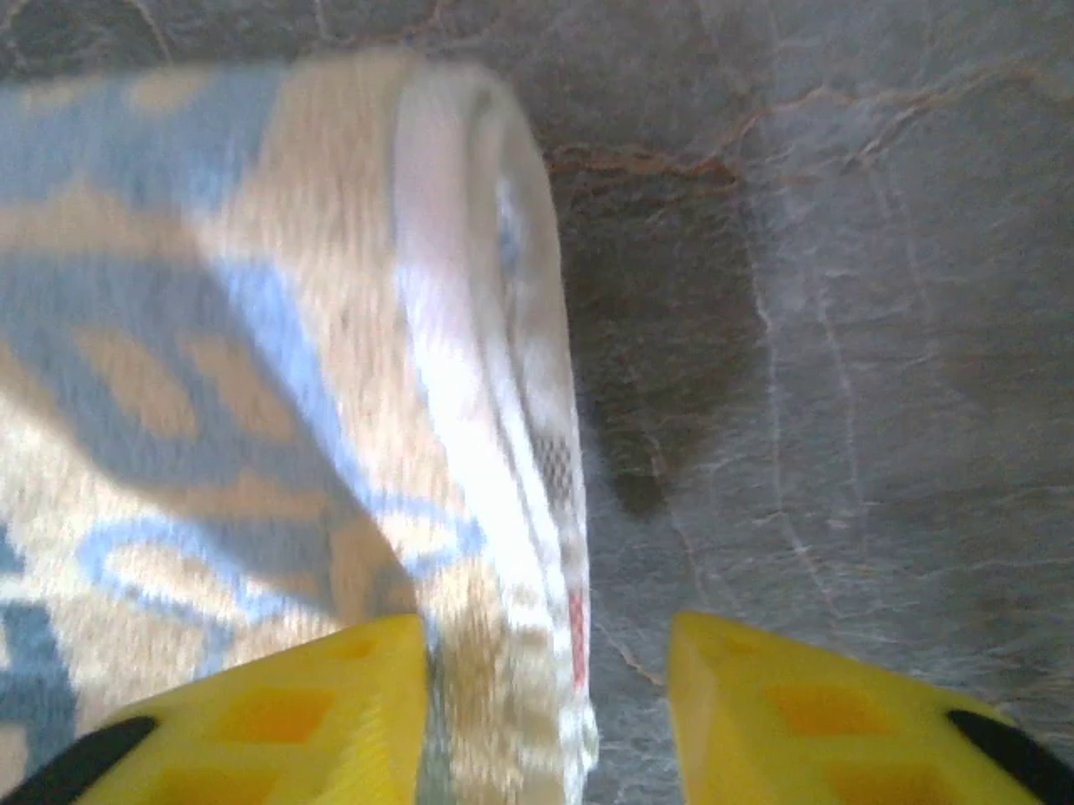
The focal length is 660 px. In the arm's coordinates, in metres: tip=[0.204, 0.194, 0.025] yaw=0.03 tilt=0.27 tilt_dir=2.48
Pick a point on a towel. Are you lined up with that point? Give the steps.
Towel: pixel (289, 415)
Spot straight below the gripper: (546, 642)
Error right in the image ≈ -0.037 m
Error up in the image ≈ 0.032 m
Image right, in the arm's axes = (cos(yaw), sin(yaw)) = (cos(0.03), sin(0.03)) = (1.000, 0.030)
Image up, in the arm's axes = (-sin(yaw), cos(yaw)) = (-0.030, 1.000)
Move = error right × image right + error up × image up = -0.037 × (1.000, 0.030) + 0.032 × (-0.030, 1.000) = (-0.038, 0.031) m
Goal = tip + move = (0.204, 0.194) + (-0.038, 0.031) = (0.166, 0.225) m
Length of the move = √((-0.038)² + 0.031²) = 0.049 m
Lined up (within 0.02 m)? 0.049 ≥ 0.02, so no
